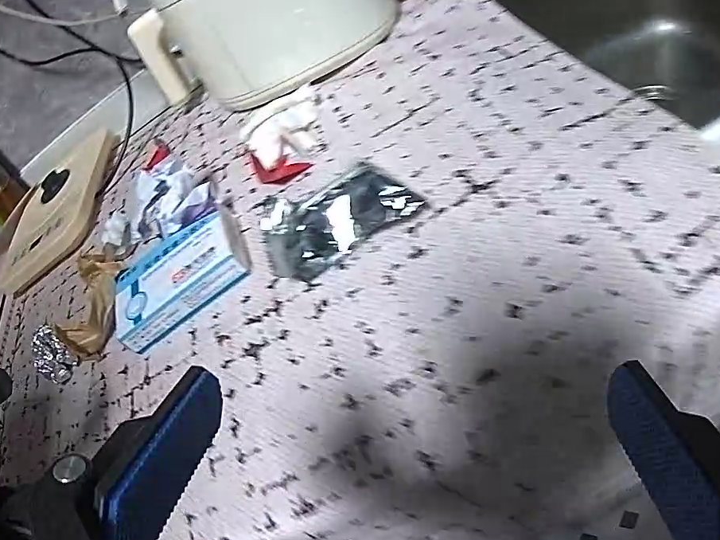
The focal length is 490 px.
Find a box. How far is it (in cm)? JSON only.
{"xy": [188, 268], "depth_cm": 29.9}
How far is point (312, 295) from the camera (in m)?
0.278
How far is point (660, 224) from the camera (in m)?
0.219
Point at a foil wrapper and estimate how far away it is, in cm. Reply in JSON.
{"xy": [308, 236], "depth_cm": 31.0}
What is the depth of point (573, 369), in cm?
19.6
